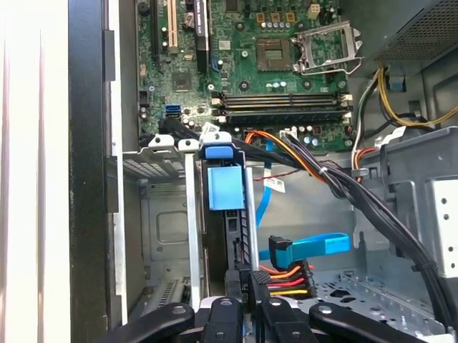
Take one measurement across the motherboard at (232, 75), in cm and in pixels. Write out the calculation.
Physical span ≈ 24.2 cm
Opposite edges: (139, 75), (346, 75)
Apparent span = 346 - 139 = 207 px
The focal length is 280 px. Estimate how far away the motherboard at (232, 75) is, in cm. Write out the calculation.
Distance = focal length × physical span / apparent span = 280 × 24.2 / 207 = 32.7 cm
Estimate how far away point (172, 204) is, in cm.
32.2
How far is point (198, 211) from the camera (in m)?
0.178
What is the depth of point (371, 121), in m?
0.344
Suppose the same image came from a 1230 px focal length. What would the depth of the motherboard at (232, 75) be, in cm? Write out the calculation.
Distance = focal length × physical span / apparent span = 1230 × 24.2 / 207 = 143.8 cm
